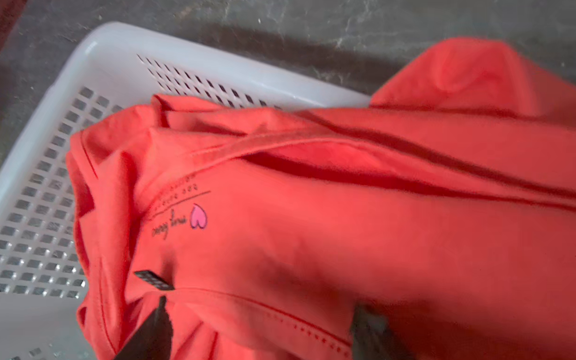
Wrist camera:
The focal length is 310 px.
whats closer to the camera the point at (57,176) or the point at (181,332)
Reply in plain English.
It's the point at (181,332).
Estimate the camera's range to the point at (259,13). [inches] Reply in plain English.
Estimated at 12.1 in.
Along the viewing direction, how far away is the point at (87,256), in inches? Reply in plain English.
8.1 in, roughly.
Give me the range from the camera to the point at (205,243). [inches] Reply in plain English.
Approximately 5.6 in.
